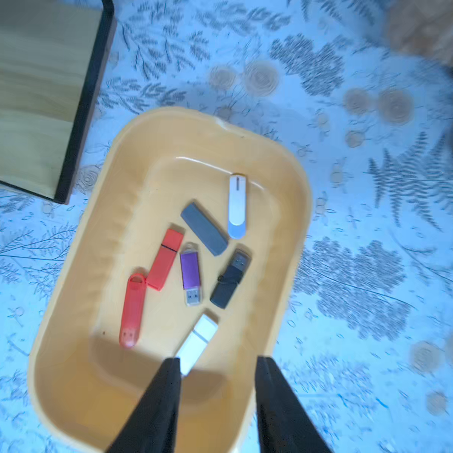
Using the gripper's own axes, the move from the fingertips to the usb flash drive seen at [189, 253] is 1.1 inches to the left, 1.8 inches down and 5.8 inches forward.
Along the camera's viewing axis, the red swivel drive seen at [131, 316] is 9.5 inches out.
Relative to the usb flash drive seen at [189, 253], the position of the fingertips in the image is lower.
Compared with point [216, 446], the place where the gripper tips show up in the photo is higher.
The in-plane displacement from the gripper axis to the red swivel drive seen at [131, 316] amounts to 3.3 inches to the left and 3.6 inches down.
